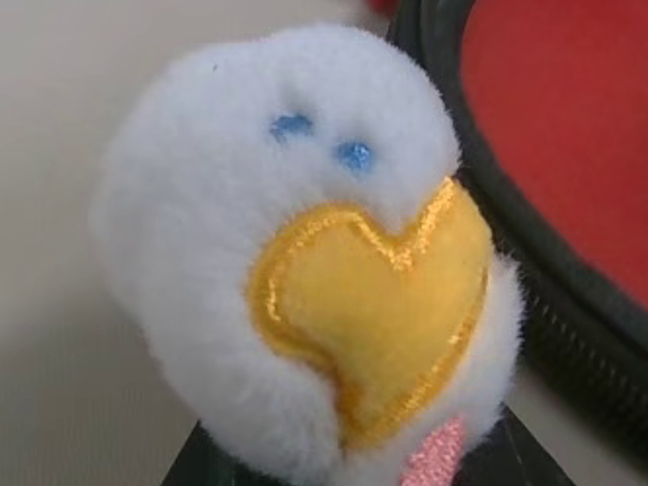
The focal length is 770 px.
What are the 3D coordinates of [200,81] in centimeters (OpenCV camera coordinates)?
(-1.1, -1.5, 7.0)

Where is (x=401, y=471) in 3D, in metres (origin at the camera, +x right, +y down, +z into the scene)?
(0.007, 0.019, 0.065)

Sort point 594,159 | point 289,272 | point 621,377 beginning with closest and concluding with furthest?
point 289,272
point 621,377
point 594,159

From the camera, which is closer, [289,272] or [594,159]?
[289,272]

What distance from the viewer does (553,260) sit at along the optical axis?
11.6 centimetres

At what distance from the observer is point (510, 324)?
0.073 meters

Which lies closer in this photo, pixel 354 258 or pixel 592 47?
pixel 354 258

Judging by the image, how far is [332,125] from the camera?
68mm

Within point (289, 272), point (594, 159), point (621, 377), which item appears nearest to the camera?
point (289, 272)

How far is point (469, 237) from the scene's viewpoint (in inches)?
2.77

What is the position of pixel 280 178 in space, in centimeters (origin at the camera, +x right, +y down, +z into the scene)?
(-0.4, -0.5, 6.6)

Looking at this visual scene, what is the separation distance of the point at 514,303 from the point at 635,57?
10.6 cm

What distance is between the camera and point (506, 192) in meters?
0.125

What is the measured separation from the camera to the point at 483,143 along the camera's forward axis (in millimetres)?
133

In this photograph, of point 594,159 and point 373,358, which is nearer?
point 373,358

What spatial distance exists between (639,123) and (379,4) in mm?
65

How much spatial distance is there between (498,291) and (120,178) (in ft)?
0.117

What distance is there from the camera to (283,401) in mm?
63

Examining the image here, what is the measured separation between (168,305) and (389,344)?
0.019m

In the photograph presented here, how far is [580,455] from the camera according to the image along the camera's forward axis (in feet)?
0.381

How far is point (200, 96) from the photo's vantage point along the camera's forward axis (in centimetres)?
6.9

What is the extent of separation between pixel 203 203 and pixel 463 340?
0.083ft
